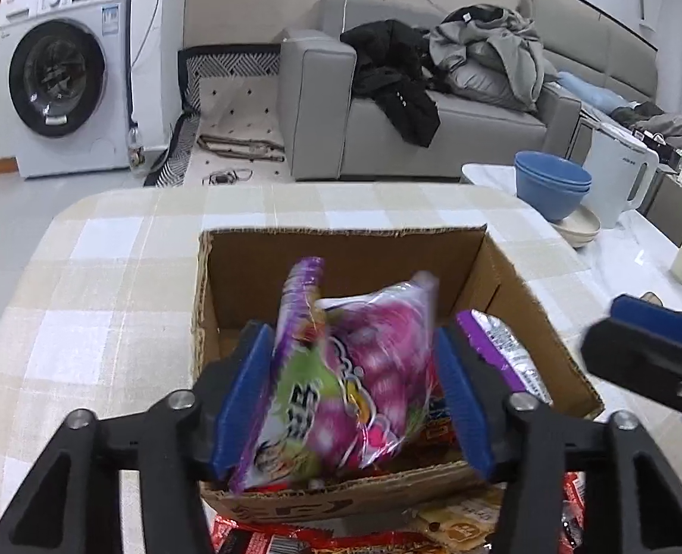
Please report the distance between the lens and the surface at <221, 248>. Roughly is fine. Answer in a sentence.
The picture puts the surface at <221, 248> at a depth of 11 inches.
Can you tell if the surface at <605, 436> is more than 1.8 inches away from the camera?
yes
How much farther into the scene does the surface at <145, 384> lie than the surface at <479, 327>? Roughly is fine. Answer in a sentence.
The offset in depth of the surface at <145, 384> relative to the surface at <479, 327> is 2 inches.
